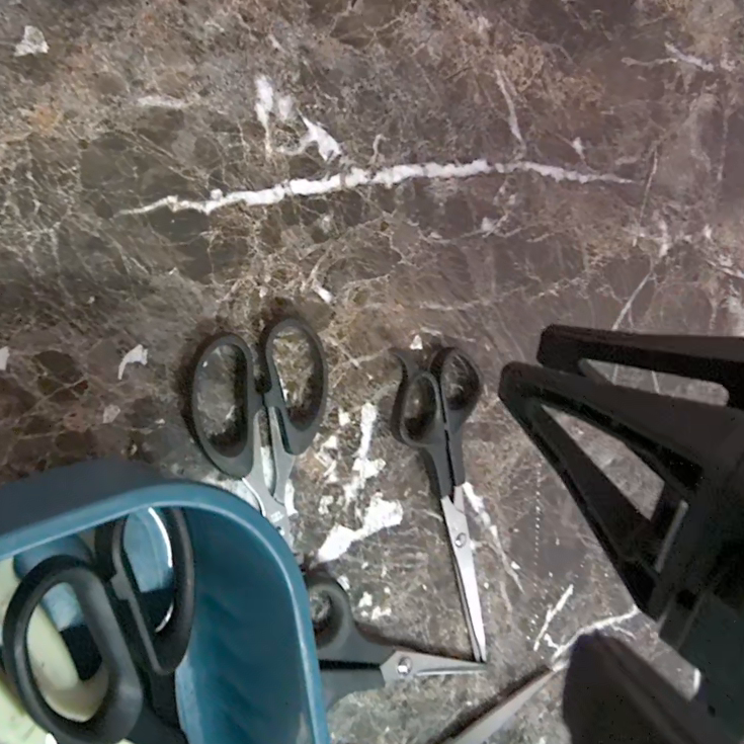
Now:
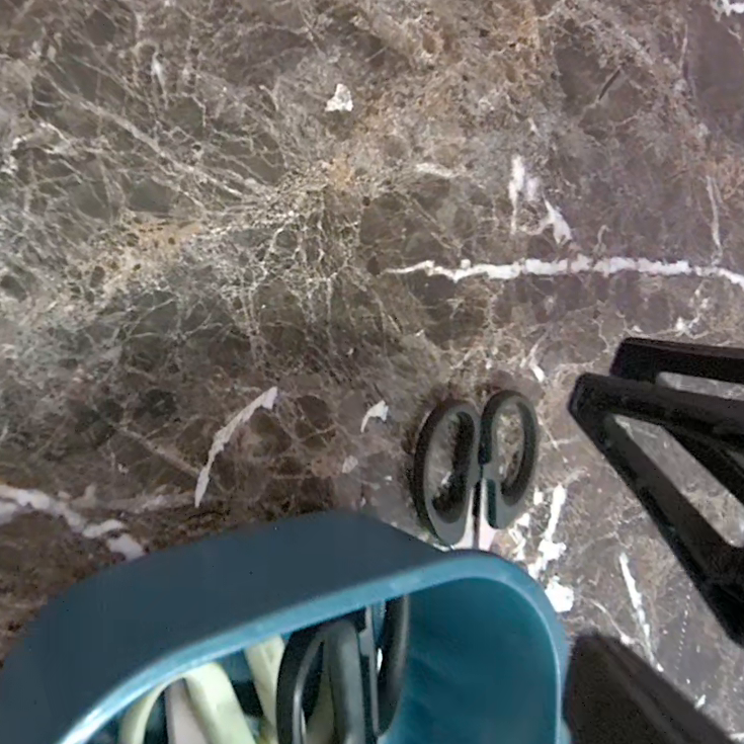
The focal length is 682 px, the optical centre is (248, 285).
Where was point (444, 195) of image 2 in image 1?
[178, 127]
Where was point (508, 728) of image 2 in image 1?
[273, 648]
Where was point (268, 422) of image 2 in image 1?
[3, 383]
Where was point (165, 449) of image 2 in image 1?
out of view
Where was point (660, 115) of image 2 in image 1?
[429, 14]
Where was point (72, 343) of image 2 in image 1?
out of view
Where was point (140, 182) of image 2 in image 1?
out of view
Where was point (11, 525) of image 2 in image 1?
out of view
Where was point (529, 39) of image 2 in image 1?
out of view
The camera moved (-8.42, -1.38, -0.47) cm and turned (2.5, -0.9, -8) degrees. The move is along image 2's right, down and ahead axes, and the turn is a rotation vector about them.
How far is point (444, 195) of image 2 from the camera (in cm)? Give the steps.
In image 1: (178, 127)
Lens distortion: small, but non-square pixels can throw off triangulation
Depth ≈ 24.5 cm
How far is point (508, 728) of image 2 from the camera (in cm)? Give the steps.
In image 1: (273, 648)
Lens distortion: small, but non-square pixels can throw off triangulation
Depth ≈ 20.9 cm
